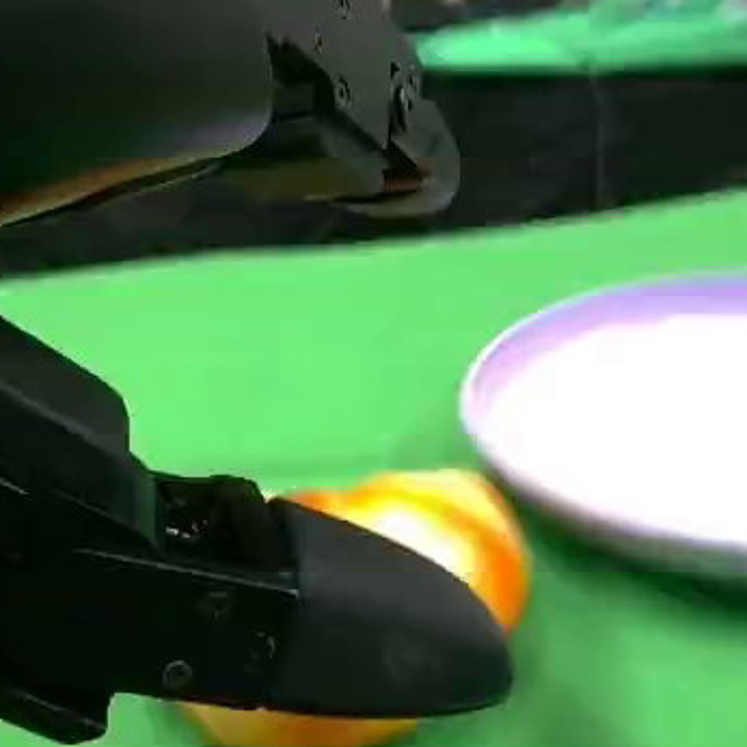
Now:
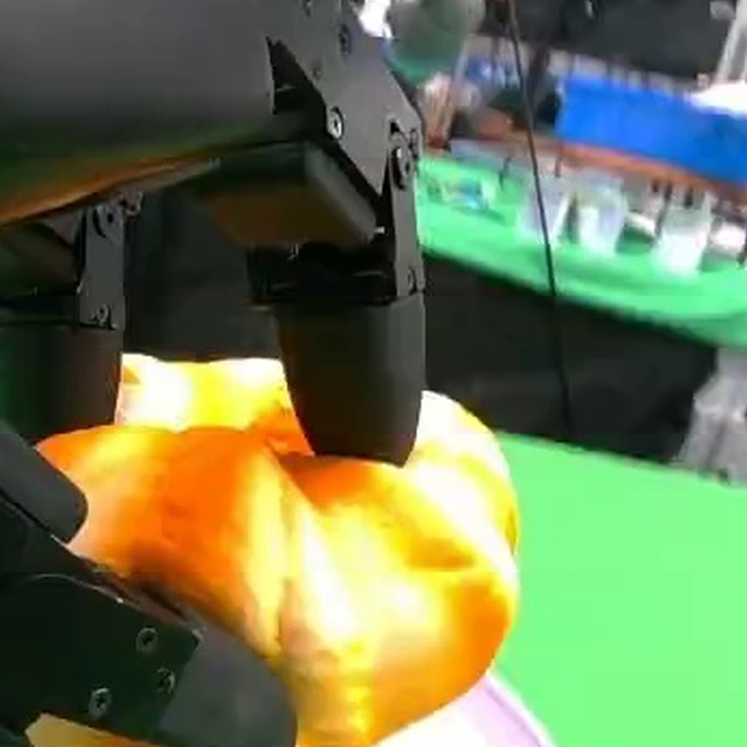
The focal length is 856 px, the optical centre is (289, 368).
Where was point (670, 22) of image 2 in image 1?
out of view
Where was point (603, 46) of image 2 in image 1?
out of view
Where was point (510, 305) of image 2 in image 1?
[743, 89]
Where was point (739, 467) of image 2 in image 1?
out of view
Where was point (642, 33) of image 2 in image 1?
out of view
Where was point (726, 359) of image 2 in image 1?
out of view
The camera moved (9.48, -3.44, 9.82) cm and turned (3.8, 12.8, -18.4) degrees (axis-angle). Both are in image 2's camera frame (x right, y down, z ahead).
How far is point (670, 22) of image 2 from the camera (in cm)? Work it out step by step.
Same point in image 1: out of view, so can't triangulate
Depth ≈ 215.7 cm
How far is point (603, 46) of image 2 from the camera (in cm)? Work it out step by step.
Same point in image 1: out of view, so can't triangulate
Depth ≈ 220.0 cm
